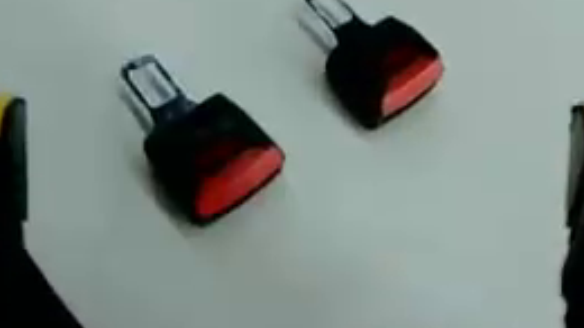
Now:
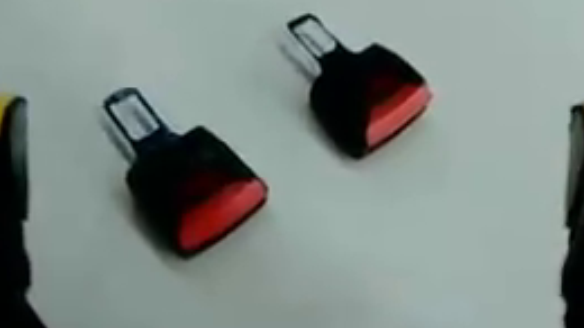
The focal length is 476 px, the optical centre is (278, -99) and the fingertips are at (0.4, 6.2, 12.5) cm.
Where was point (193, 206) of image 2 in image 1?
[210, 174]
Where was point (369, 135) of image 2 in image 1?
[384, 106]
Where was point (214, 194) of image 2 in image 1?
[231, 161]
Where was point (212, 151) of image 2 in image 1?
[230, 119]
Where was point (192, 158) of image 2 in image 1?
[209, 126]
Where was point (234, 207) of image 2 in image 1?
[251, 175]
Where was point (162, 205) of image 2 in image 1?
[179, 173]
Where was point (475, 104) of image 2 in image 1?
[486, 81]
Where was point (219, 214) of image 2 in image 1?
[235, 182]
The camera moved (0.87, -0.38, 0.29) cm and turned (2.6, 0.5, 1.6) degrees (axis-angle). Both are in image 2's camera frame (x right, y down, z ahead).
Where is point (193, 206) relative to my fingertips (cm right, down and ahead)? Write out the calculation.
Same point in image 1: (210, 174)
Lens distortion: too large to triangulate
Depth by eye ≈ 16.4 cm
Right of the camera ≈ -3.5 cm
Down from the camera ≈ 12.5 cm
From the fingertips = (right, down, depth) − fingertips = (-3.5, 12.5, 16.4) − (0.4, 6.2, 12.5) = (-3.9, 6.3, 3.9) cm
Between the fingers? no
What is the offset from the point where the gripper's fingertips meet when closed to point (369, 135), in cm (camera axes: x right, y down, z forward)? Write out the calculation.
Same point in image 1: (384, 106)
Lens distortion: noticeable, but triangulation still works here
Without the rotation = (384, 106) rotated by (-2.6, -0.5, -1.6) degrees = (388, 129)
Parallax in x = 388 − 369 = 19 px
Pixels from centre = 388 − 278 = 110 px
Depth = (focal length × move right − pixels from centre × move ahead) / parallax = (476 × 0.87 − 110 × 0.29) / 19 = (414.12 − 31.9) / 19 = 382.22 / 19 = 20.1 cm
Right of the camera ≈ 4.3 cm
Down from the camera ≈ 11.0 cm
From the fingertips = (right, down, depth) − fingertips = (4.3, 11.0, 20.1) − (0.4, 6.2, 12.5) = (3.9, 4.8, 7.6) cm
Between the fingers? no
